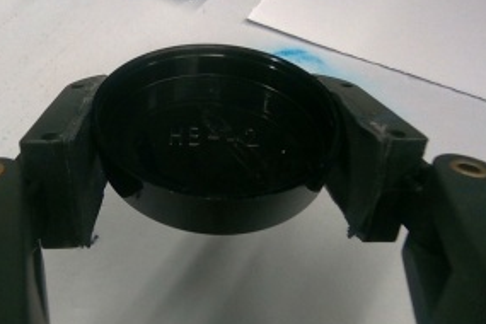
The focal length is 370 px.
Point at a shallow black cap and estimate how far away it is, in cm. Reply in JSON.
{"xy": [215, 116], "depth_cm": 10.4}
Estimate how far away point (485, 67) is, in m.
0.161
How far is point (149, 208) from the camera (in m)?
0.080
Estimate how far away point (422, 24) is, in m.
0.178
